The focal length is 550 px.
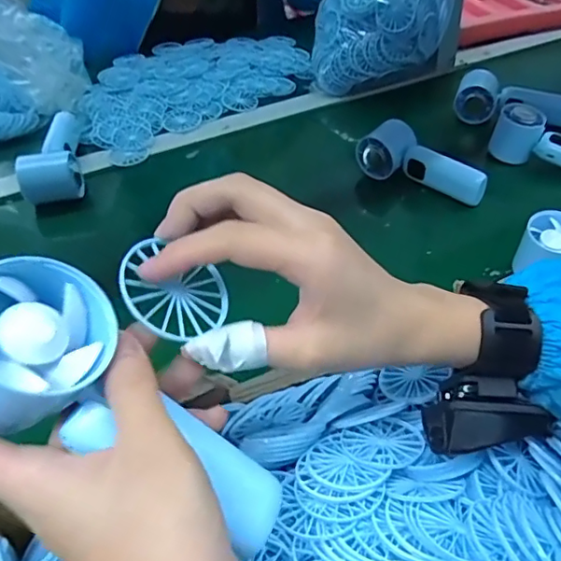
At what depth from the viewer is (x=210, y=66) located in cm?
88.7

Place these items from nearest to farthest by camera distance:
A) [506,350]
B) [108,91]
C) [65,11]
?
[506,350] → [108,91] → [65,11]

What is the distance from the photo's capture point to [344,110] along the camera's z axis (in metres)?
0.88

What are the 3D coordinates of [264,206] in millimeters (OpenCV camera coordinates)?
(-6, -34, 258)

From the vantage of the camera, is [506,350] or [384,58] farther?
[384,58]

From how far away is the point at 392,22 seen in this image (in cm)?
73.4

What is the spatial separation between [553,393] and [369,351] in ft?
0.41

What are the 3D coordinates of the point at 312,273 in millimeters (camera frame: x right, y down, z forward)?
(15, -3, 243)

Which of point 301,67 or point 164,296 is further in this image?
point 301,67

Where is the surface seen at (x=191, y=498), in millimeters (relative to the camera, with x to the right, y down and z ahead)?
(-31, 79, 203)

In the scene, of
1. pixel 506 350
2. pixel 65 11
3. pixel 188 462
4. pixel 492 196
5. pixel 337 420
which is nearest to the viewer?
pixel 188 462

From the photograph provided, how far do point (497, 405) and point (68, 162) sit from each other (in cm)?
54.4

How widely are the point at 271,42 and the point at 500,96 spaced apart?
0.41 metres

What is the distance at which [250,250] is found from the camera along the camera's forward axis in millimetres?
240

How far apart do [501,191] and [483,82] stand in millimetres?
157

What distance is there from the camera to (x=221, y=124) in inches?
30.86

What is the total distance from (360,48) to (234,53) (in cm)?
23.9

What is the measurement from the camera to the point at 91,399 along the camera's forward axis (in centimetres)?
22.8

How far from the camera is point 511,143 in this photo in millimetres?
657

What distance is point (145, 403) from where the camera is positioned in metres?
0.22

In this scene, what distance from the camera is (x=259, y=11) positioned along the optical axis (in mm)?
1008

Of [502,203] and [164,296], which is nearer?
[164,296]

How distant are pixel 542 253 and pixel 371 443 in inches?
10.73
